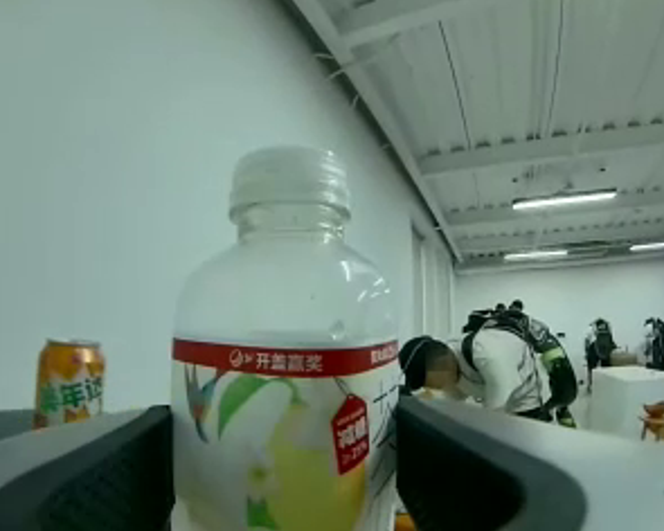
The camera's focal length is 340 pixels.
The direct distance between the orange can at column 70, row 383 and the spot at pixel column 554, row 21 works out to 2648mm.
Of the spot at pixel column 127, row 196 and the orange can at column 70, row 383, the one in front from the camera's view is the orange can at column 70, row 383.
In this image, the depth of the spot at pixel column 554, row 21 is roughly 1642mm.
The spot at pixel column 304, row 518 has a depth from the camera of 90mm.
The z-distance from the camera to the spot at pixel column 255, row 410 is 91mm.
The depth of the spot at pixel column 413, row 221 is 3813mm.
The scene depth at the spot at pixel column 176, row 37 is 886mm.
